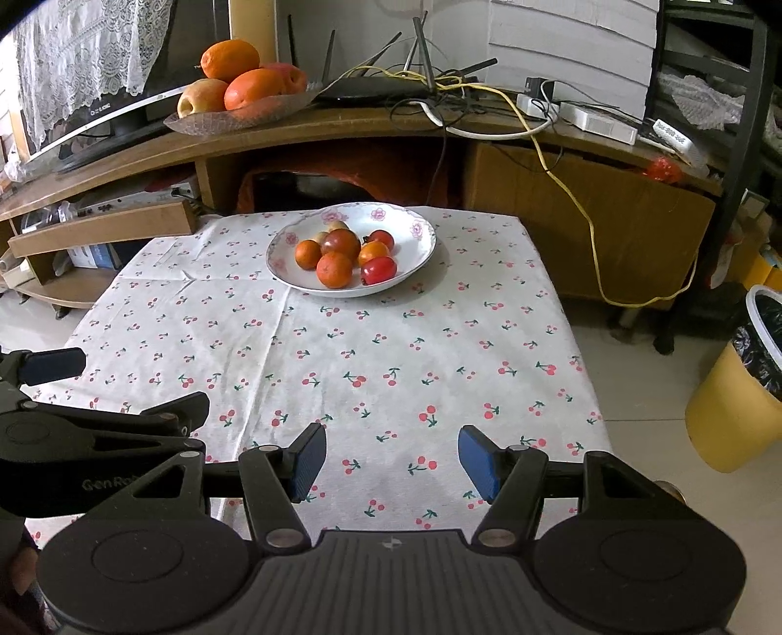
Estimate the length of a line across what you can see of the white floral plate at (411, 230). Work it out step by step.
Actual span ≈ 18.0 cm
Edge pixels: (266, 258), (435, 242)
Span in the image = √((435 − 266)² + (258 − 242)²) = 170 px
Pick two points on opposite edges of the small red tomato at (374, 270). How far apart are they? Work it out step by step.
Actual span ≈ 3.5 cm
Edge pixels: (360, 274), (396, 265)
Span in the image = √((396 − 360)² + (274 − 265)²) = 37 px
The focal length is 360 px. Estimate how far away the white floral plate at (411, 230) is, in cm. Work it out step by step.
Distance from the camera = focal length × actual span ÷ span in the image = 360 × 18.0 ÷ 170 = 38.1 cm
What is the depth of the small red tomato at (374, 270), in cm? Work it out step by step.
Distance from the camera = focal length × actual span ÷ span in the image = 360 × 3.5 ÷ 37 = 34.1 cm
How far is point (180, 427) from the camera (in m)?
0.135
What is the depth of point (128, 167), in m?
0.389
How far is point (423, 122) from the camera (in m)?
0.405
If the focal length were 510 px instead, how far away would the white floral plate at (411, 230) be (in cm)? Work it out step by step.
Distance from the camera = focal length × actual span ÷ span in the image = 510 × 18.0 ÷ 170 = 54.0 cm
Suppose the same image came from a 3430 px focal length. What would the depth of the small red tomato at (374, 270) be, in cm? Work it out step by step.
Distance from the camera = focal length × actual span ÷ span in the image = 3430 × 3.5 ÷ 37 = 324.5 cm
